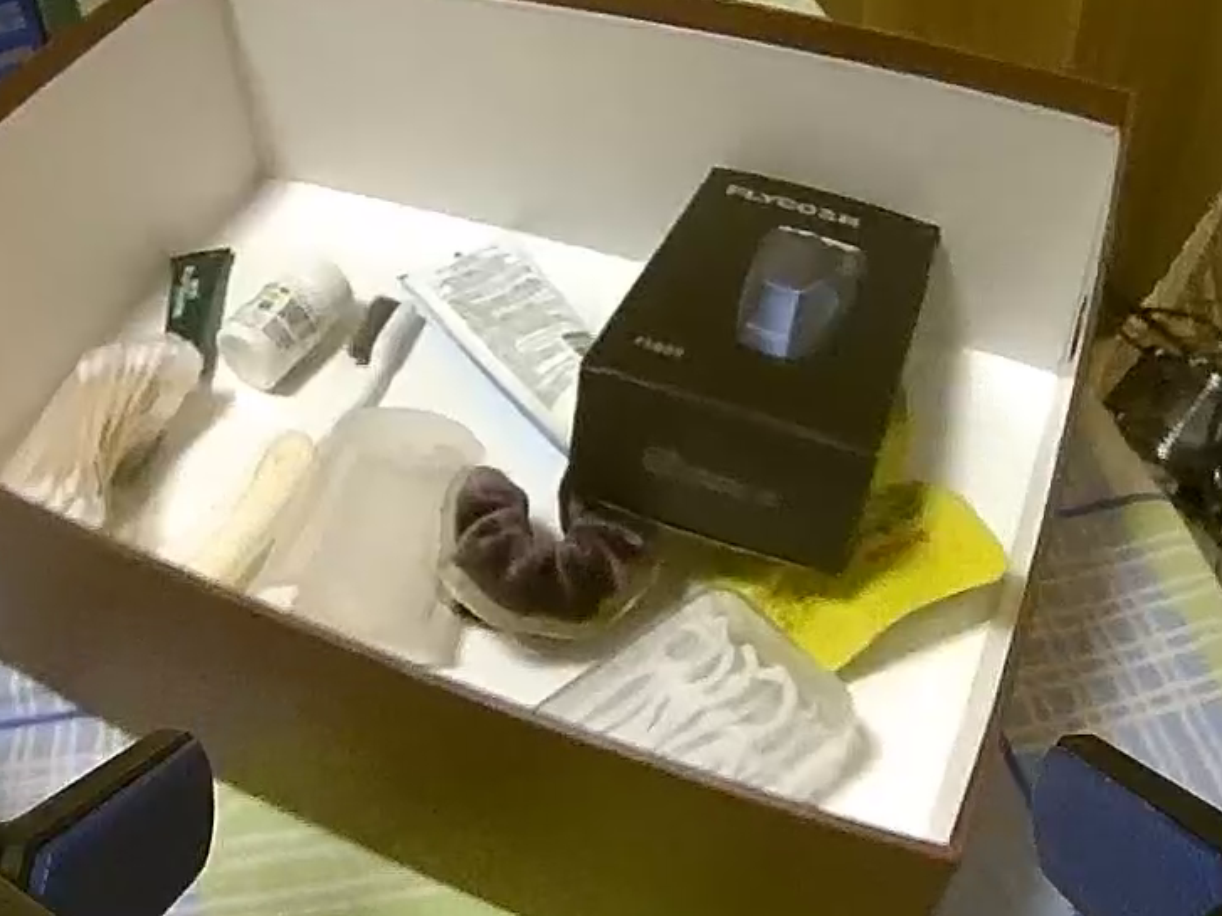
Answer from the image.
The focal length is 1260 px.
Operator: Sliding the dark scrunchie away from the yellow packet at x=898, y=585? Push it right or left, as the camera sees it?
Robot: left
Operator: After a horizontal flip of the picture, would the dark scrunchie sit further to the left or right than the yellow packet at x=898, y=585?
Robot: right
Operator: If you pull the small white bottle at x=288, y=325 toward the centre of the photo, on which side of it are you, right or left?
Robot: right
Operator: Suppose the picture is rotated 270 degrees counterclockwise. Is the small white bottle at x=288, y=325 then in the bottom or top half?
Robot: top
